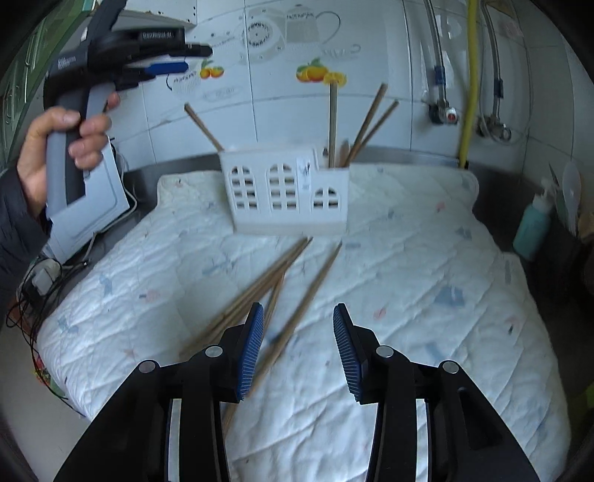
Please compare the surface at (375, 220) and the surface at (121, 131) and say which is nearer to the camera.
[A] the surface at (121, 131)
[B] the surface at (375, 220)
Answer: B
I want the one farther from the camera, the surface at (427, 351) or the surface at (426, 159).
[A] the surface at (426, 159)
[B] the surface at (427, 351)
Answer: A
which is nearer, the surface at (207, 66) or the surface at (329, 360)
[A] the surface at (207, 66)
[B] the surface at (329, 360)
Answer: B
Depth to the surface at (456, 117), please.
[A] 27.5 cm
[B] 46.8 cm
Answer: A
